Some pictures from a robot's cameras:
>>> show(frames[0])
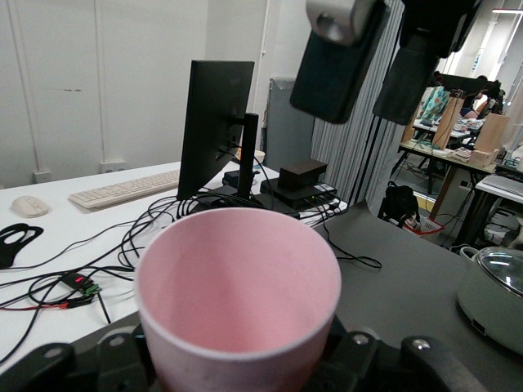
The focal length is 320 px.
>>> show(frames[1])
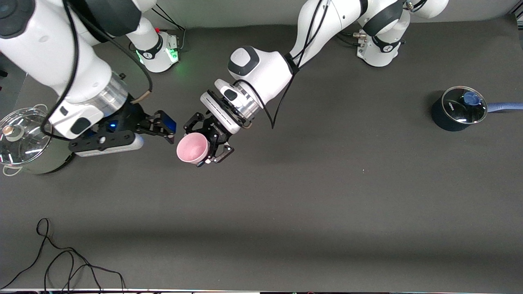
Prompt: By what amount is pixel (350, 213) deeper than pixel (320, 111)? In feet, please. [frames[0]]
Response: Pixel (350, 213) is 3.2 feet farther back.

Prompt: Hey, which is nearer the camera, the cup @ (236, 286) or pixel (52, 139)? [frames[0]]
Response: It looks like the cup @ (236, 286) is nearer.

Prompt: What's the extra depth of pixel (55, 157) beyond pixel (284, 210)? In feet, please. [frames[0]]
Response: Pixel (55, 157) sits 3.0 feet further back.

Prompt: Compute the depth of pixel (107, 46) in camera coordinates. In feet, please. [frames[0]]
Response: Roughly 6.4 feet.

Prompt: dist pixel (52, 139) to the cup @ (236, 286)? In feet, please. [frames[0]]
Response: About 7.3 feet, straight-line.

